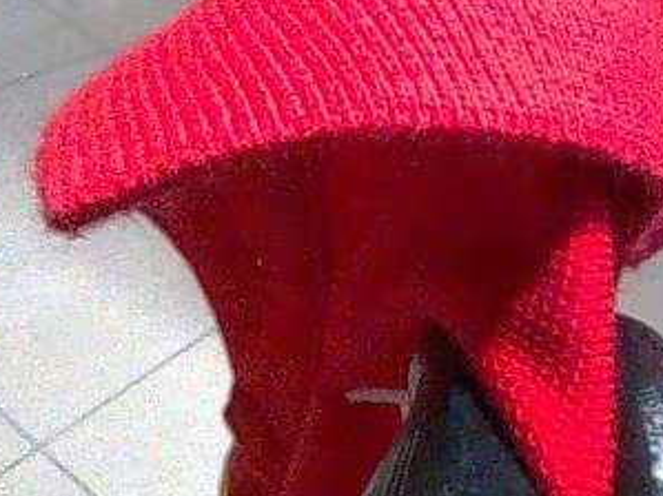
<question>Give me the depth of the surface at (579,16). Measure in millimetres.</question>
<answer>69</answer>
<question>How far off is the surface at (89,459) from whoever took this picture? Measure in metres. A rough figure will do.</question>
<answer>0.94</answer>
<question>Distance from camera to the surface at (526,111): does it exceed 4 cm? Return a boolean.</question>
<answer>True</answer>
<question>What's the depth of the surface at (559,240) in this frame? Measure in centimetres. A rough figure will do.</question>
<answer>7</answer>
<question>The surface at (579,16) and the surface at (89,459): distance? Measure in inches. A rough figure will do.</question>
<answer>37</answer>
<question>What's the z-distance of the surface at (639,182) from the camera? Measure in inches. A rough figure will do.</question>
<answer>3</answer>
